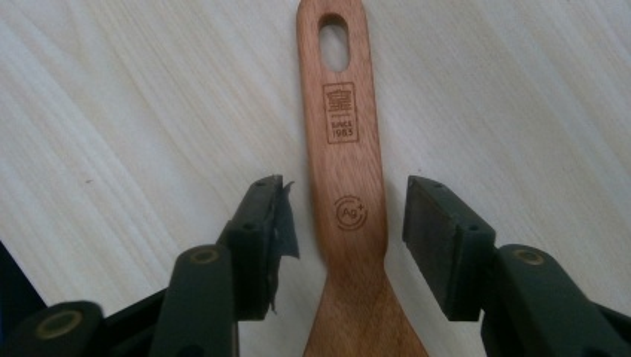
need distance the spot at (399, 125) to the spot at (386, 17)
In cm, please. 4.0 cm
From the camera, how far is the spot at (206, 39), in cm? 11.9 cm
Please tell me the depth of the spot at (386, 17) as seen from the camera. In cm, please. 11.9 cm
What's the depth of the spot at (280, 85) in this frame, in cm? 11.9 cm
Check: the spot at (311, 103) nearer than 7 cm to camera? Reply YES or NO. NO
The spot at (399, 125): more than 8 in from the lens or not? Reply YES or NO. NO
